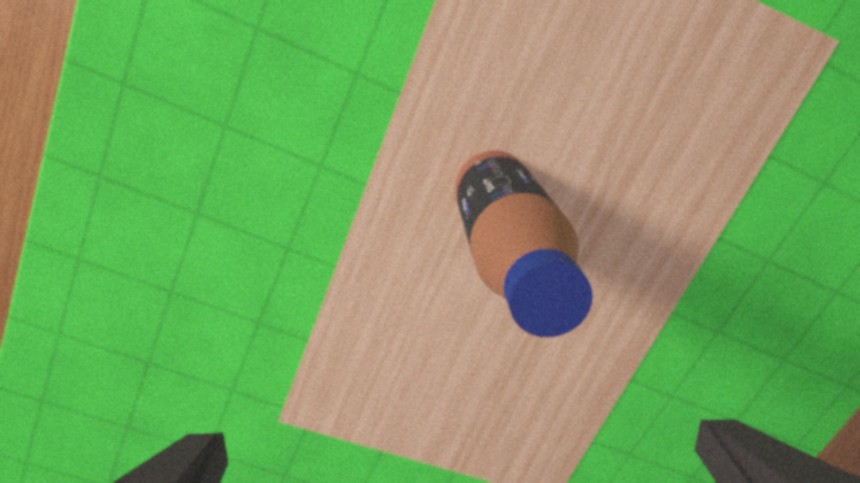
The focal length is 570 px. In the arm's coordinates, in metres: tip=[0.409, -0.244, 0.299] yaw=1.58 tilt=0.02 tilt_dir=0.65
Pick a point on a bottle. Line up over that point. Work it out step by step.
Bottle: at (522, 244)
Where the gripper would land: (427, 181)
Offset right in the picture ≈ 0.032 m
Offset up in the picture ≈ 0.009 m (measured parallel to the ground, though from here the point appears below the landing spot)
Picture right, in the arm's axes = (cos(yaw), sin(yaw)) = (cos(1.58), sin(1.58)) = (-0.009, 1.000)
Picture up, in the arm's axes = (-sin(yaw), cos(yaw)) = (-1.000, -0.009)
Move = offset right × picture right + offset up × picture up = 0.032 × (-0.009, 1.000) + 0.009 × (-1.000, -0.009) = (-0.009, 0.032) m
New position = tip + move = (0.409, -0.244) + (-0.009, 0.032) = (0.400, -0.212) m
Distance to move = √((-0.009)² + 0.032²) = 0.033 m
Already lined up (within 0.02 m)? 0.033 ≥ 0.02, so no
